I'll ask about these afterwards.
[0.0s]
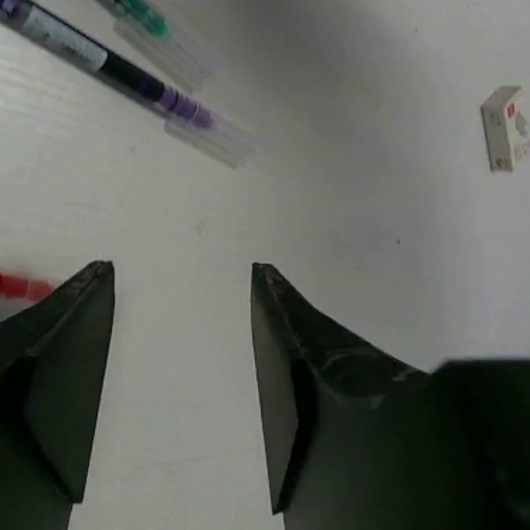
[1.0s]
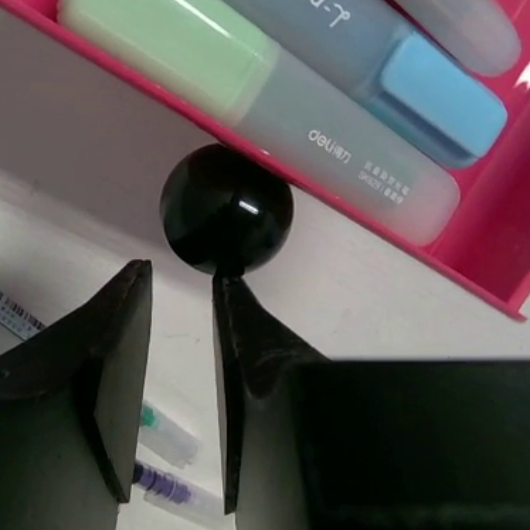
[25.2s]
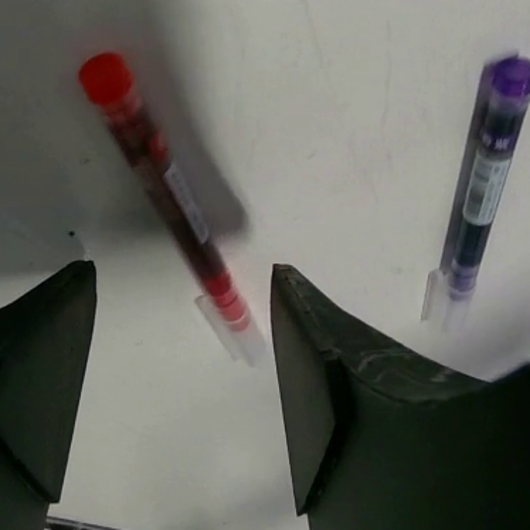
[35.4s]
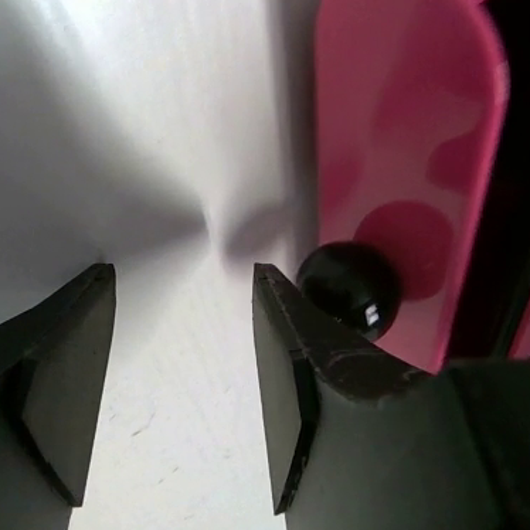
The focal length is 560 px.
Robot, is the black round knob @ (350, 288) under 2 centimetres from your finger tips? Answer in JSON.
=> {"value": false}
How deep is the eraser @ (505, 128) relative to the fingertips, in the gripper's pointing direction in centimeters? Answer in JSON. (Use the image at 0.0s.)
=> {"value_cm": 21.0}
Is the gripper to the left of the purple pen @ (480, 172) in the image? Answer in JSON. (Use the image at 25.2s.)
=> {"value": true}
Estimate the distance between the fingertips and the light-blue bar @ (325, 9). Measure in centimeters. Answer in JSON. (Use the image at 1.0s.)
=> {"value_cm": 7.5}
